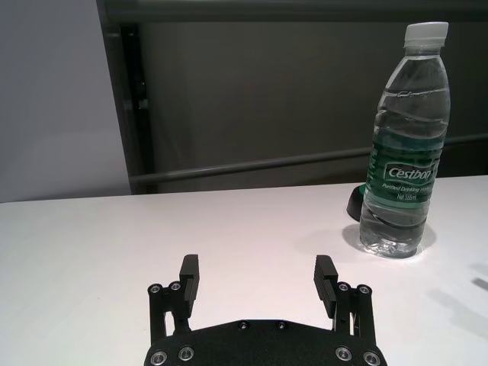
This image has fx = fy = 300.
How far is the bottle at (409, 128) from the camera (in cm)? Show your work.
True size ≈ 22.6 cm
Endpoints: (381, 256), (433, 22)
Apparent size = √((433 − 381)² + (256 − 22)²) = 240 px
Depth = focal length × true size ÷ apparent size = 300 × 22.6 ÷ 240 = 28.2 cm
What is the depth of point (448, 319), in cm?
24.2
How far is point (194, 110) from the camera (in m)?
0.852
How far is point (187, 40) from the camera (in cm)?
78.1
